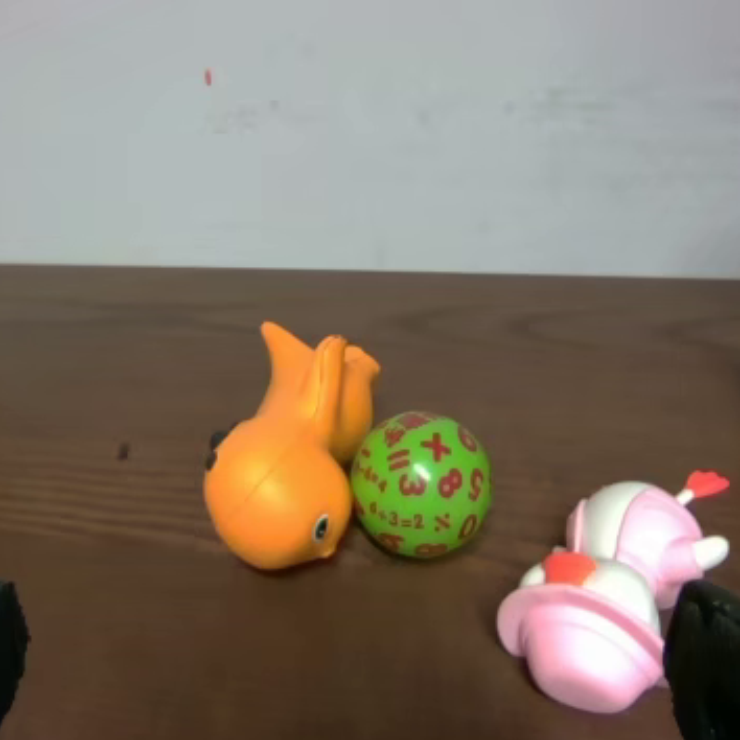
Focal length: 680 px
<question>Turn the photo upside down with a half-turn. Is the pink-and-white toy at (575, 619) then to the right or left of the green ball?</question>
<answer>Left.</answer>
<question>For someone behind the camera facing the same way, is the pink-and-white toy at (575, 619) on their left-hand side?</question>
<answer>No.</answer>
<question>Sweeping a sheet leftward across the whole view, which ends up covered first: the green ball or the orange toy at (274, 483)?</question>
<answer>The green ball.</answer>
